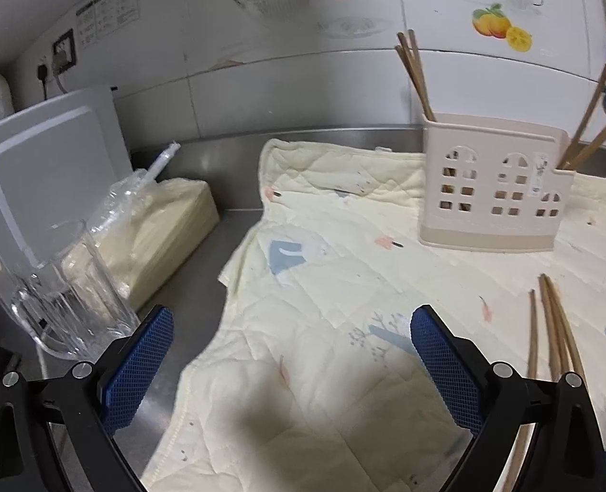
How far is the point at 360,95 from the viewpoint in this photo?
358 mm

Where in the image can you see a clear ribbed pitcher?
(65, 293)

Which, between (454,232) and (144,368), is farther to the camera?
(454,232)

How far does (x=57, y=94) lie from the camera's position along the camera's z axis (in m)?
0.41

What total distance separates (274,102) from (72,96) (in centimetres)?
29.6

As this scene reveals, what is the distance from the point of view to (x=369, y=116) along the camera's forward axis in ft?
1.22

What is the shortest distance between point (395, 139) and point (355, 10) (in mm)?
186

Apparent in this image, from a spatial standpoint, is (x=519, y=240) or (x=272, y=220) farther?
(x=272, y=220)

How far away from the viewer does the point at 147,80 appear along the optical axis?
0.39 meters

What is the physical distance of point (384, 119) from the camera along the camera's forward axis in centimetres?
37.1

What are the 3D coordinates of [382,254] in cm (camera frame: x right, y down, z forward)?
(8.8, 1.0, 31.6)

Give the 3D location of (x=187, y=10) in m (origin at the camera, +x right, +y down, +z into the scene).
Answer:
(-0.173, -0.352, 0.312)

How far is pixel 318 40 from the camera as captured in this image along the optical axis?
1.057ft

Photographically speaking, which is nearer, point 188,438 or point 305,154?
point 188,438

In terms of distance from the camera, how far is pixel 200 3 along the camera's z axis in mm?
303

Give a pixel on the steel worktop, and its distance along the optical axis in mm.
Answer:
(213, 183), 448 mm

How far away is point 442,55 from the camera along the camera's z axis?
0.981ft

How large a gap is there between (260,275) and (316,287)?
0.06 meters

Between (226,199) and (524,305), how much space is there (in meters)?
0.43
